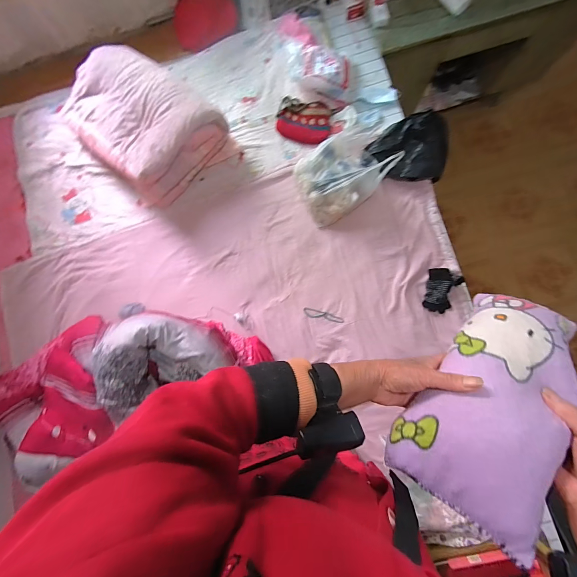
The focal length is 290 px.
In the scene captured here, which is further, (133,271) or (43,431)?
(133,271)

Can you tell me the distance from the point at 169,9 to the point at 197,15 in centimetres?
12.9

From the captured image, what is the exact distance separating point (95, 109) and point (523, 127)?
2.382 meters

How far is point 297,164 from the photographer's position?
1.165 m

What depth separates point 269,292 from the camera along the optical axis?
118.1cm

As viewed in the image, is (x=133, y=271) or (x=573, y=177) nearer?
(x=133, y=271)

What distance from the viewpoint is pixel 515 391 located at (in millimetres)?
309

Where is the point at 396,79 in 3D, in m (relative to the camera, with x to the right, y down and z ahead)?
(0.519, -1.009, 1.418)

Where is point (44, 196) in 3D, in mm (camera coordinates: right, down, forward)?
(-1075, -405, 1299)

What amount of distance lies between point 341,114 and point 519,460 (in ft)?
4.310

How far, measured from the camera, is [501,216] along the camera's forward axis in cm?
190.7

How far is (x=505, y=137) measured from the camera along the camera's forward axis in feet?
6.303

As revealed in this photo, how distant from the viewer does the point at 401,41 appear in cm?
124.6

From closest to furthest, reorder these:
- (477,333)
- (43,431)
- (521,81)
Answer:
(477,333)
(43,431)
(521,81)

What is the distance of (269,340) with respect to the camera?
1.154 m

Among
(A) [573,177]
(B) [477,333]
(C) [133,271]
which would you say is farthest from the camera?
(A) [573,177]

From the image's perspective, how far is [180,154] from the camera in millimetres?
1130

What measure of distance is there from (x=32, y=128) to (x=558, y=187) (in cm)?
274.4

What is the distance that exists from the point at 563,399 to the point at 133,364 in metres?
0.887

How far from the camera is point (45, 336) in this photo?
3.823 ft

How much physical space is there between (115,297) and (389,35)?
5.149ft

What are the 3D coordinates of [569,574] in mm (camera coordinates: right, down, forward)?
(234, 239, 246)

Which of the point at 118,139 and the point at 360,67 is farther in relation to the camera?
the point at 360,67
